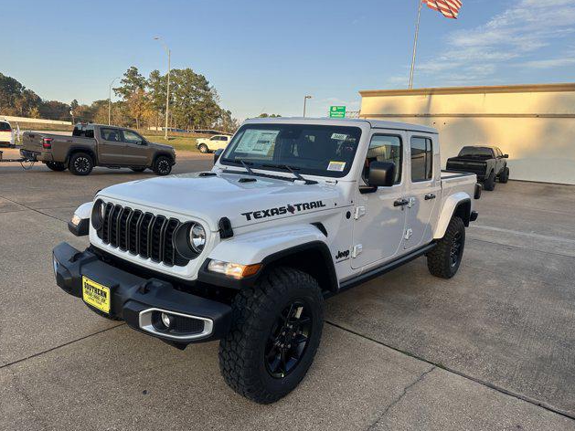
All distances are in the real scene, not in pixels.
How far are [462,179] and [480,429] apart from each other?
3502 mm

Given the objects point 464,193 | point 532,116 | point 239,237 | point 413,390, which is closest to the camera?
point 239,237

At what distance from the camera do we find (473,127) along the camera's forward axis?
72.5 feet

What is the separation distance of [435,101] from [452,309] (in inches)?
852

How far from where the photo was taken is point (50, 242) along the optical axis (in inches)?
220

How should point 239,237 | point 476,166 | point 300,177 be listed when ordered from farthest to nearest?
point 476,166, point 300,177, point 239,237

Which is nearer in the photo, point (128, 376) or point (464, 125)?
point (128, 376)

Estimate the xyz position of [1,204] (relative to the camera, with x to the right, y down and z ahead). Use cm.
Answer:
(-561, -21, 783)

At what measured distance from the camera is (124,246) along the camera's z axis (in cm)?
264

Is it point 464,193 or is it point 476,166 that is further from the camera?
point 476,166

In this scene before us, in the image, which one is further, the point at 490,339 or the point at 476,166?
the point at 476,166

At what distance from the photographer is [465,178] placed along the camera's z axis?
5.35 m

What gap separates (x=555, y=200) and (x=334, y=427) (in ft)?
52.7

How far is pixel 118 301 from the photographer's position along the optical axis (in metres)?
2.32

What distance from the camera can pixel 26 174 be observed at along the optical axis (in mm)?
12574

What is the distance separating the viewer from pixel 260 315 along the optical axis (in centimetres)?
223

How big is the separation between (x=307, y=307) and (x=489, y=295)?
3065 mm

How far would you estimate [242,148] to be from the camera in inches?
153

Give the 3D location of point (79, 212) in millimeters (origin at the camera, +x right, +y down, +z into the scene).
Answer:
(-1625, -25, 3127)

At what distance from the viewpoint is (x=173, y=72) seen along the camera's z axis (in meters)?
67.1

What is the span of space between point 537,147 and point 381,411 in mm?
22182

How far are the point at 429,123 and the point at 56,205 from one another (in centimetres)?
2086

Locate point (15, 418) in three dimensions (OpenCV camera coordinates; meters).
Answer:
(-1.53, 1.14, 2.24)
